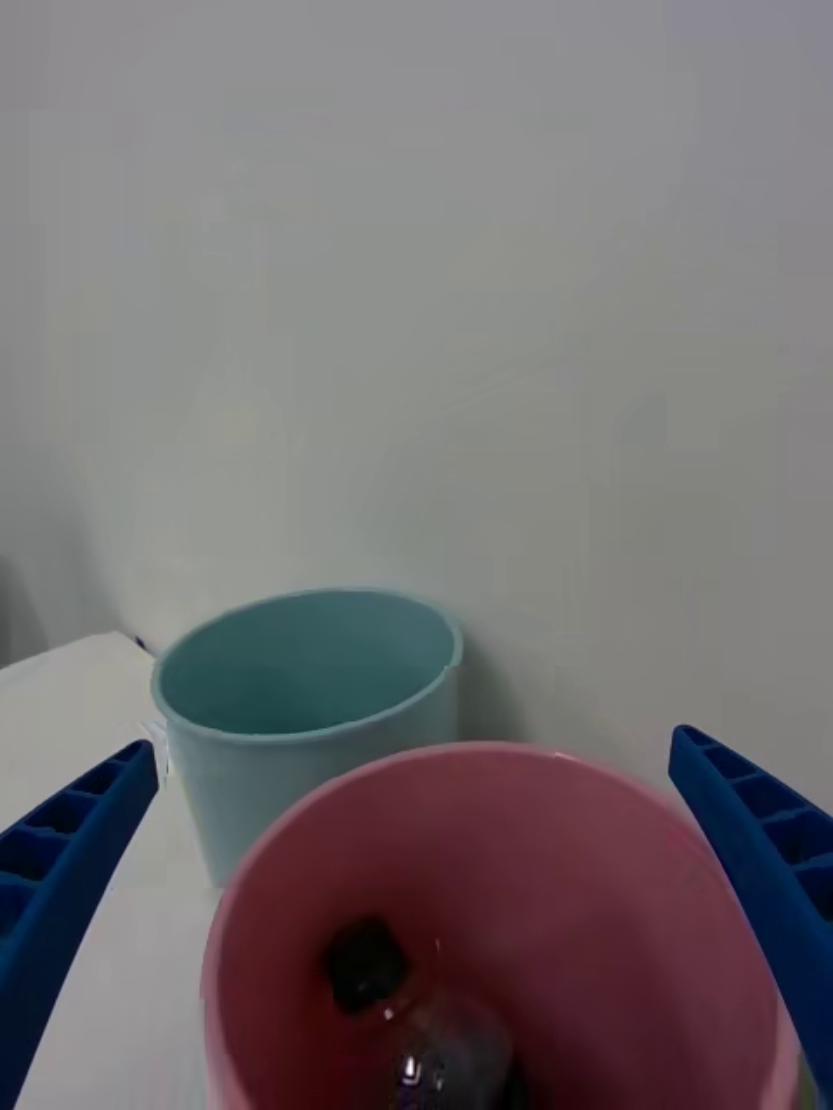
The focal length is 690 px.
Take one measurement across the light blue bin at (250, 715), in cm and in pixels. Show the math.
Physical span ~ 16.7 cm
Opposite edges: (179, 775), (441, 612)
Span in the image = sqrt((441 - 179)**2 + (775 - 612)**2) = 309 px
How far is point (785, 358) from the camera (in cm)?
23.7
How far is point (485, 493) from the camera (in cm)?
36.2
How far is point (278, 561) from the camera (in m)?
0.55
